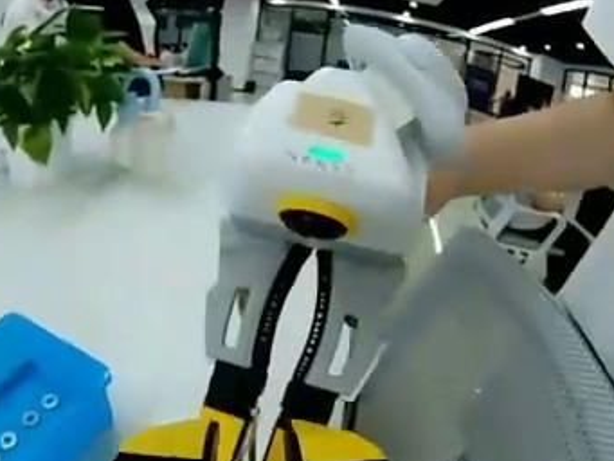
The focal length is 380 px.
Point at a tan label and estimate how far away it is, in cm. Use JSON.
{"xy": [332, 117], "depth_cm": 10.8}
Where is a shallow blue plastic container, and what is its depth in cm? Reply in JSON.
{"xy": [0, 424], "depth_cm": 22.4}
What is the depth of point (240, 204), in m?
0.13
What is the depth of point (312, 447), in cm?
8.4
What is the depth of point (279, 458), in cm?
14.5
